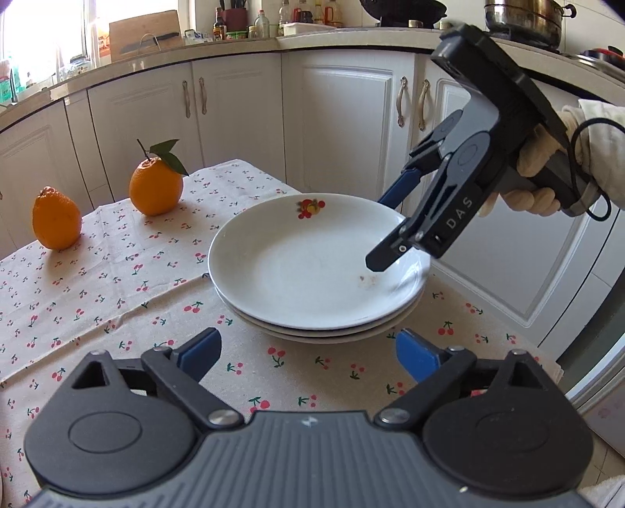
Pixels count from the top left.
| camera depth of the spot at pixel (342, 44) (centimetres) | 68 |
| the spot at pixel (528, 119) distance to camera (centimetres) | 13 |
| closer: the spot at pixel (429, 338) or the spot at pixel (99, 265) | spot at pixel (429, 338) |
| nearer to lens (the spot at pixel (347, 175) / the spot at pixel (104, 252)) | spot at pixel (104, 252) |
| distance from camera to the spot at pixel (94, 106) (centimetres) | 65 |
